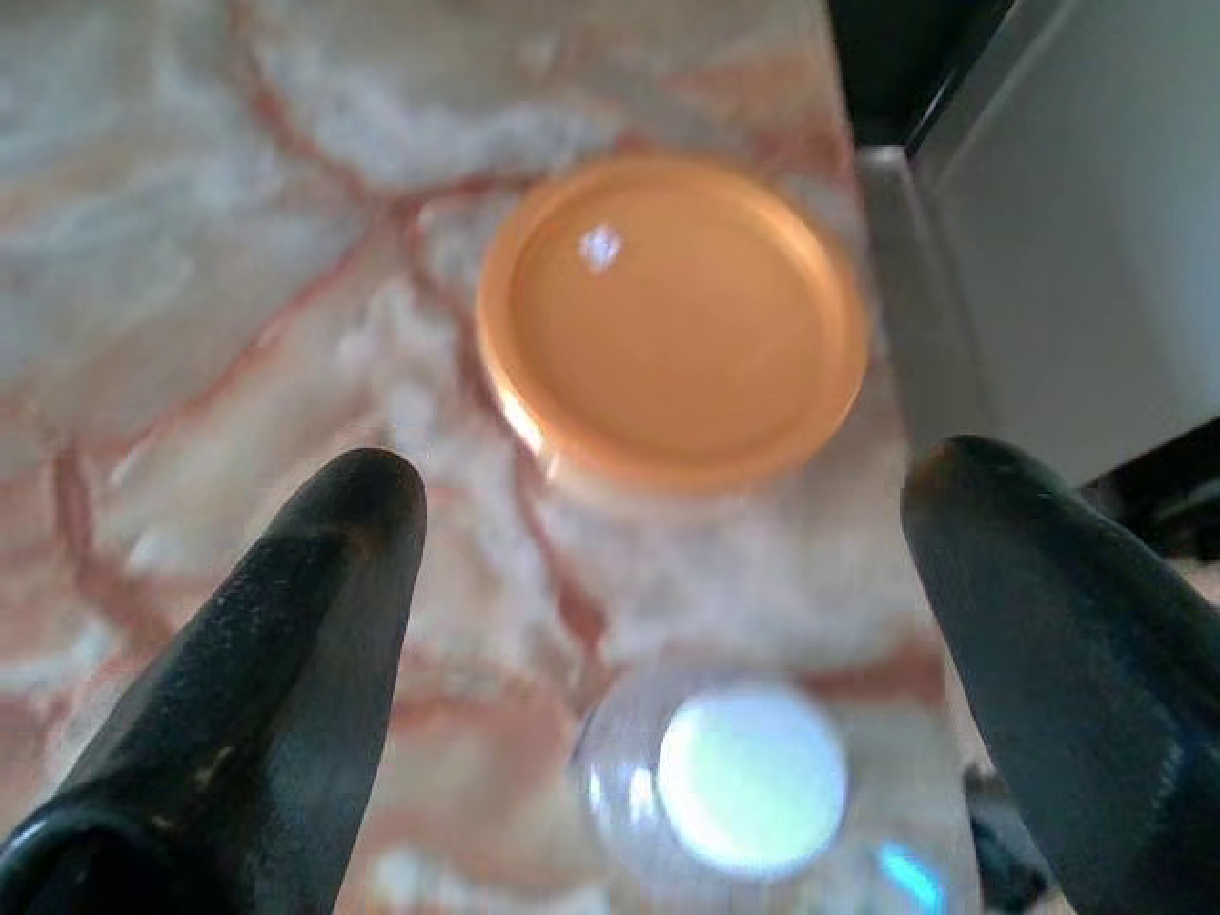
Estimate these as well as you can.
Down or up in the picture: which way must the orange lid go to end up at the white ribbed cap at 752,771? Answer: down
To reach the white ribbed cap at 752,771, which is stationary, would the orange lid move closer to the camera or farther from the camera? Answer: closer
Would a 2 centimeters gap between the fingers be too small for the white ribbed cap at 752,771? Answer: Yes.
